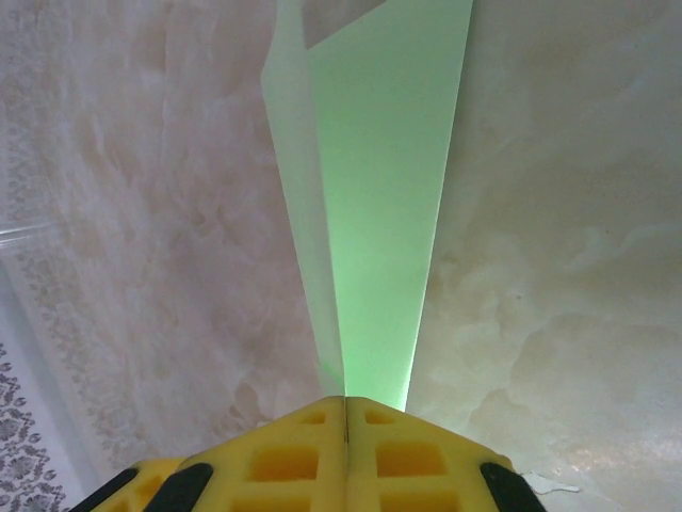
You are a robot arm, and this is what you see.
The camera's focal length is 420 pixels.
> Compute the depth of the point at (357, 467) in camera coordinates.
0.062 m
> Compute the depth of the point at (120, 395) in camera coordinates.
0.405 m
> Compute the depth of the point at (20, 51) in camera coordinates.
0.338 m
